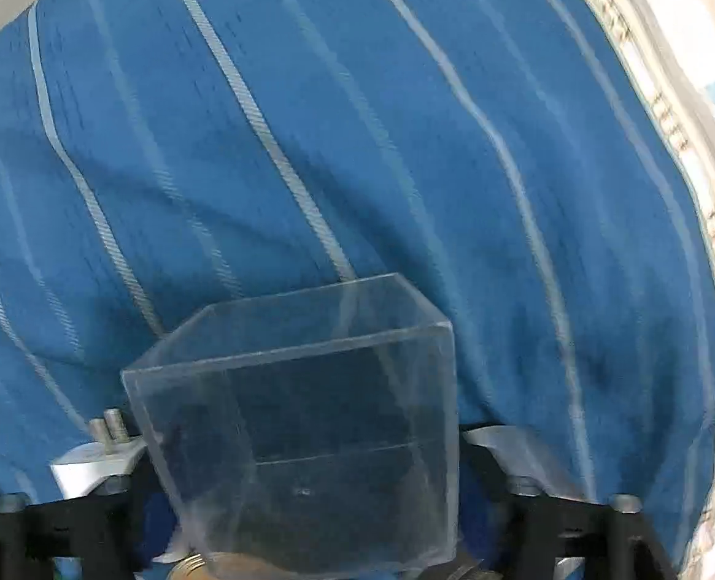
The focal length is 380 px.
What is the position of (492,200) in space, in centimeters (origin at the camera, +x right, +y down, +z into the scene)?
(5.3, -3.5, 13.7)

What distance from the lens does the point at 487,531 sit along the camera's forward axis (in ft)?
0.206

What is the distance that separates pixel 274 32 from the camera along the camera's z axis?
123mm

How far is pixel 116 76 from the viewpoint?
4.66 inches

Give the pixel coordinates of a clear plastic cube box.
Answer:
[306, 433]

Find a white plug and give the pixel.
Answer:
(92,460)

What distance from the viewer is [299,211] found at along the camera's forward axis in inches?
5.29

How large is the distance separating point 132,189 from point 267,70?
2.81 inches

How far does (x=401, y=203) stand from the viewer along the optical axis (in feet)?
0.446

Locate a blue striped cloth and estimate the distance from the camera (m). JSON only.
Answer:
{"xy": [258, 140], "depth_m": 0.129}

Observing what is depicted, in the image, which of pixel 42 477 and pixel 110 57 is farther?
pixel 42 477

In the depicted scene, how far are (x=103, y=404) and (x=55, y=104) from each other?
14.5cm

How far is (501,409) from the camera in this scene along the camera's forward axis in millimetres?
149

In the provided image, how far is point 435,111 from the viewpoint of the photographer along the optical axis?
0.431ft

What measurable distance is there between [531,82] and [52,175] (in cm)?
21.1

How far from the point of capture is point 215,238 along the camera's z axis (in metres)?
0.133

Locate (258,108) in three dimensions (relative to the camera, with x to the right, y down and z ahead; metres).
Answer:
(-0.036, -0.069, 0.127)

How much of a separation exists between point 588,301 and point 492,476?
0.103m
